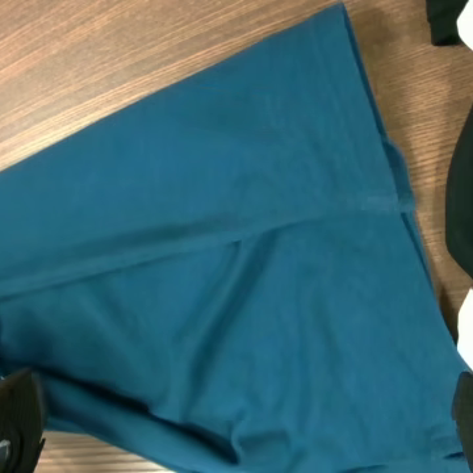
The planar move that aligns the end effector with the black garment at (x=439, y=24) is 11.0 centimetres right and 8.1 centimetres up.
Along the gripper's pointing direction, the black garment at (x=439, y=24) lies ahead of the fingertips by 21.9 centimetres.
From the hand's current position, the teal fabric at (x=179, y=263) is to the left.
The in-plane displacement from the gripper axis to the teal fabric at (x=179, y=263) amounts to 6.8 centimetres left and 9.9 centimetres down.
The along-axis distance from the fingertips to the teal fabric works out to 24.4 centimetres.
